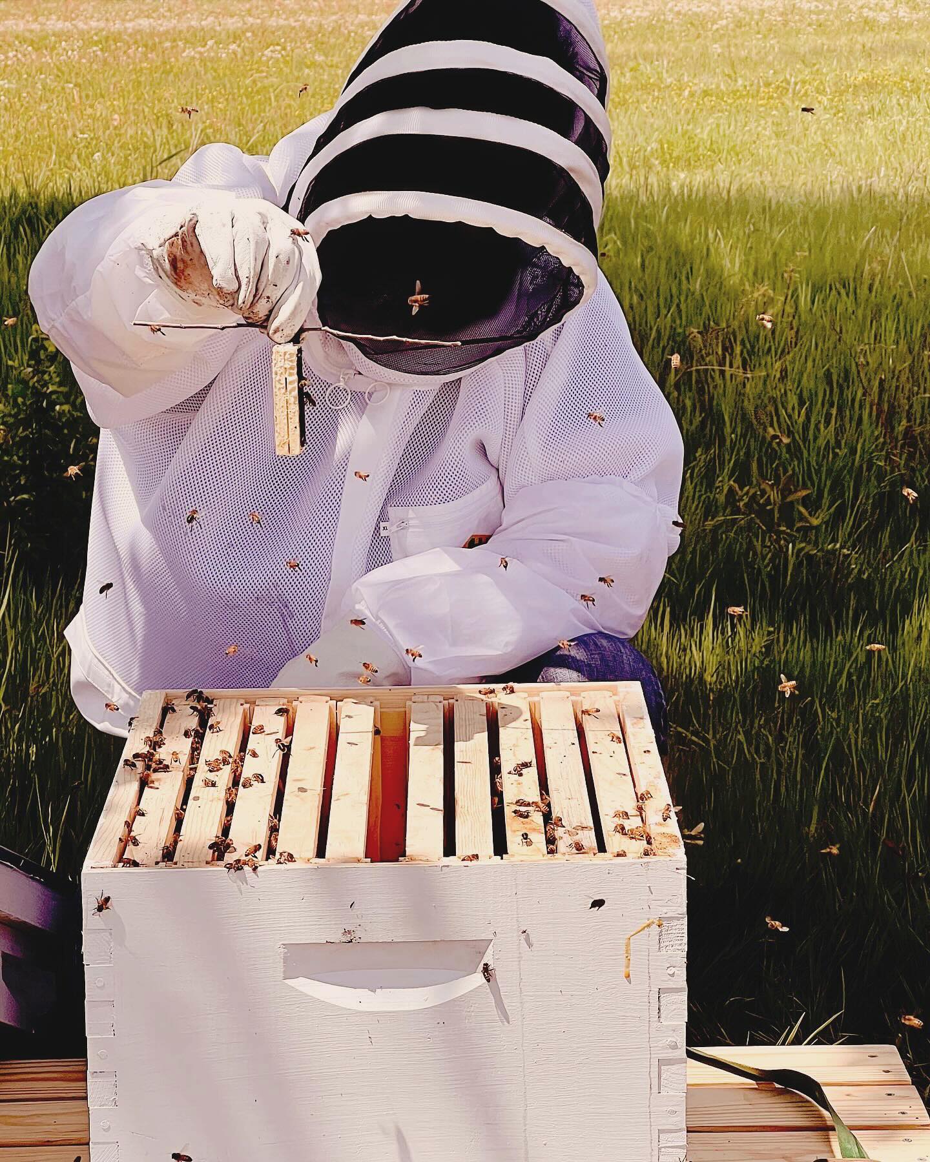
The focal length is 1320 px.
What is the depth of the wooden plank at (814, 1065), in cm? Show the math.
Edges: (688, 1067), (905, 1065)
Actual size ≈ 29.0 cm
Apparent size = √((905 − 688)² + (1067 − 1065)²) = 217 px
Depth = focal length × actual size ÷ apparent size = 1320 × 29.0 ÷ 217 = 176.4 cm
